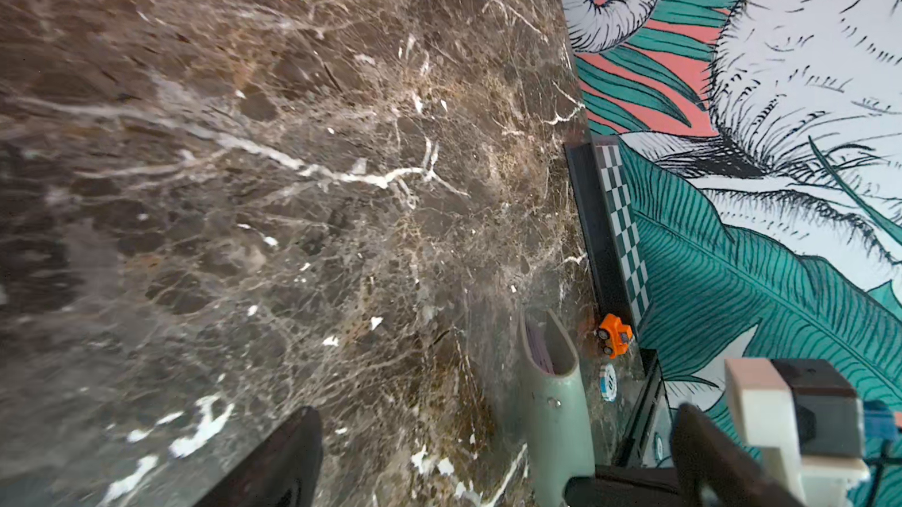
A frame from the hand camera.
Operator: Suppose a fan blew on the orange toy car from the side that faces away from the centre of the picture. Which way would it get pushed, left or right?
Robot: Left
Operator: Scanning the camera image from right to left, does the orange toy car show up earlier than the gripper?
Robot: Yes
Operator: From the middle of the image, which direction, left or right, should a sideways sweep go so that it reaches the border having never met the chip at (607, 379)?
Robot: Left
